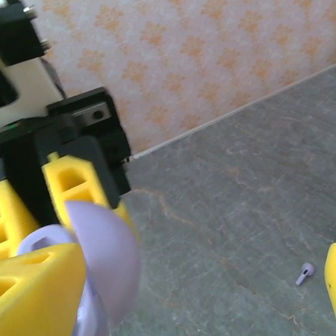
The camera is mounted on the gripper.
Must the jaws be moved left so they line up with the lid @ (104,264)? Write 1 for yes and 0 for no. 1
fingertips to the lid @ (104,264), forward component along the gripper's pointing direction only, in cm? 0.9 cm
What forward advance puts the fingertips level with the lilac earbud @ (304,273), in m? 0.230 m
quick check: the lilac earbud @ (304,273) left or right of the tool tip right
